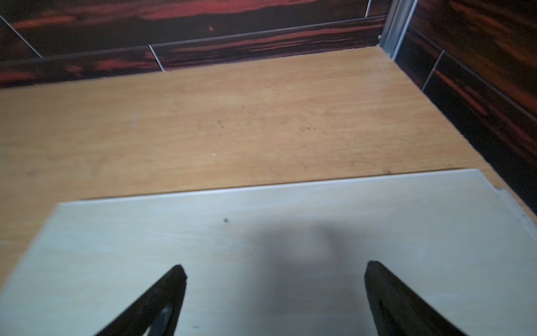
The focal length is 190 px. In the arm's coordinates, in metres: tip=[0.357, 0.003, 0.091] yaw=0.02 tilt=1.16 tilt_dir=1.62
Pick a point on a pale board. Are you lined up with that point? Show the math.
Pale board: pixel (261, 230)
Going straight down, the gripper lands at: (282, 297)
Offset right in the image ≈ -0.018 m
Offset up in the image ≈ 0.053 m
Image right, in the arm's axes = (cos(yaw), sin(yaw)) = (cos(0.02), sin(0.02)) = (1.000, 0.020)
Image up, in the arm's axes = (-sin(yaw), cos(yaw)) = (-0.020, 1.000)
Move = offset right × image right + offset up × image up = -0.018 × (1.000, 0.020) + 0.053 × (-0.020, 1.000) = (-0.019, 0.053) m
New position = tip + move = (0.357, 0.003) + (-0.019, 0.053) = (0.338, 0.056) m
Distance to move = √((-0.019)² + 0.053²) = 0.056 m
Lined up (within 0.02 m)? 0.056 ≥ 0.02, so no
